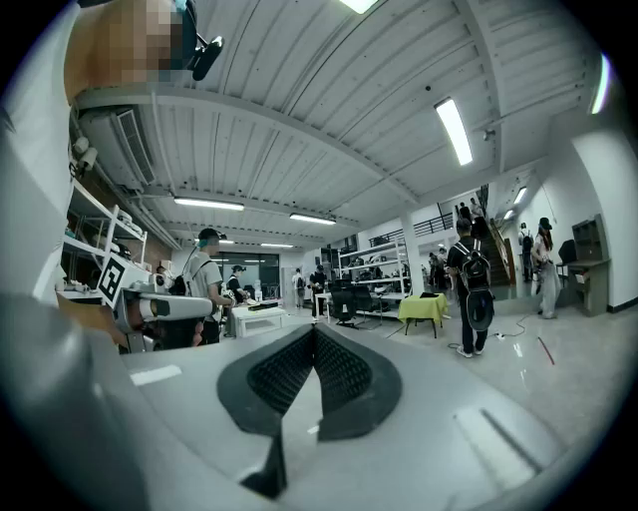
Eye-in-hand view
> i need the depth for the yellow-green cover seen at 424,307
Report lengths in feet.
7.3
> Along the viewing direction, how far away is the surface at 261,184 in feet?
9.2
> how far is the yellow-green cover seen at 424,307 from the surface at 345,126 in real life
Report lengths in feet.
10.2
> Please report the distance between the lens and the surface at 228,232. Report lengths in feet.
15.6
> Give me the range from the camera to the surface at 278,258. Report lengths in feet.
19.9
> What's the z-distance of the surface at 362,263 from the camera in feet?
15.5
> Which object lies further away from the lens, the surface at 405,337 or the surface at 345,126?
surface at 405,337
> Does the surface at 398,181 fall at a range of less than 21ft from the camera?
Yes.
